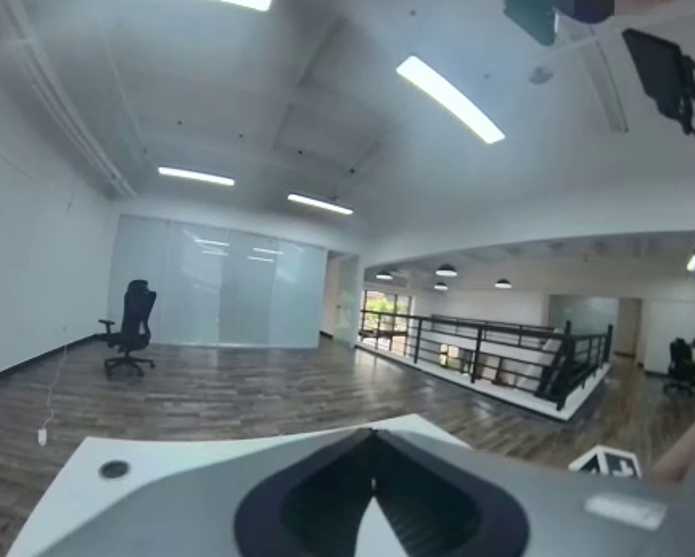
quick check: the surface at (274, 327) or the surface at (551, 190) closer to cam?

the surface at (551, 190)

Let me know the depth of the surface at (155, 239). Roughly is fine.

3.7 meters

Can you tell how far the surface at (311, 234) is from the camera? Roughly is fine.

5.1 meters

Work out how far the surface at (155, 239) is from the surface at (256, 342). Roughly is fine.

2.6 meters

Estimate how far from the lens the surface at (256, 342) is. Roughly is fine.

4.4 meters

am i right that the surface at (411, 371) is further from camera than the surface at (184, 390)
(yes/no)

yes

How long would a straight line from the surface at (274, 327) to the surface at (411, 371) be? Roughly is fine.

2.7 meters

